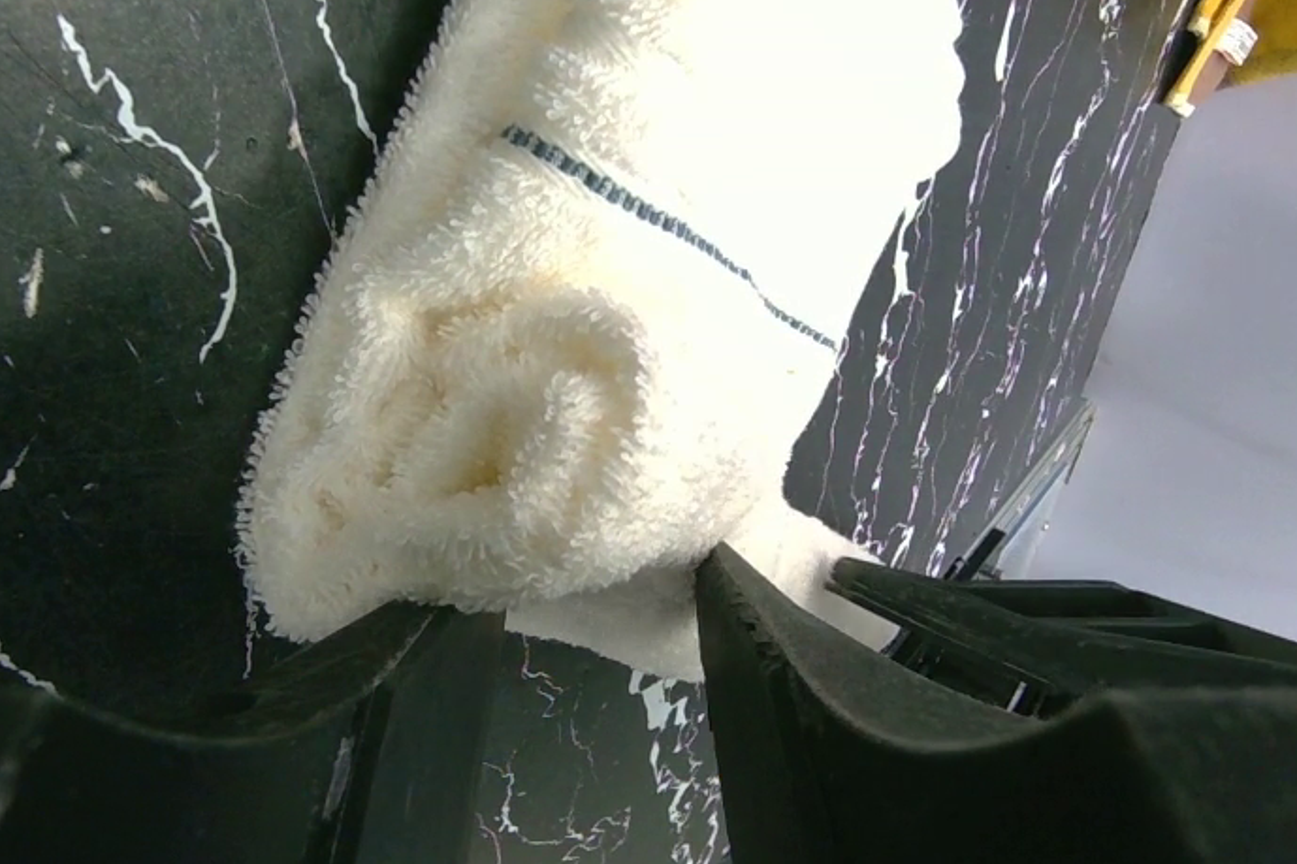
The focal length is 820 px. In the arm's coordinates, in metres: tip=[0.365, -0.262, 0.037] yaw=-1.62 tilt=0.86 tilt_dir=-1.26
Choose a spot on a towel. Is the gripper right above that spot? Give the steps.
Towel: at (669, 142)
Spot straight below the gripper: (591, 545)
Offset right in the image ~ 0.007 m
Offset up in the image ~ 0.071 m
Image right, in the arm's axes = (cos(yaw), sin(yaw)) = (cos(-1.62), sin(-1.62)) = (-0.049, -0.999)
Image up, in the arm's axes = (-sin(yaw), cos(yaw)) = (0.999, -0.049)
Move = offset right * image right + offset up * image up = 0.007 * (-0.049, -0.999) + 0.071 * (0.999, -0.049) = (0.071, -0.010) m
Goal = tip + move = (0.365, -0.262) + (0.071, -0.010) = (0.436, -0.272) m
Distance to move = sqrt(0.071**2 + (-0.010)**2) = 0.072 m
Lined up (within 0.02 m)? 0.072 >= 0.02, so no
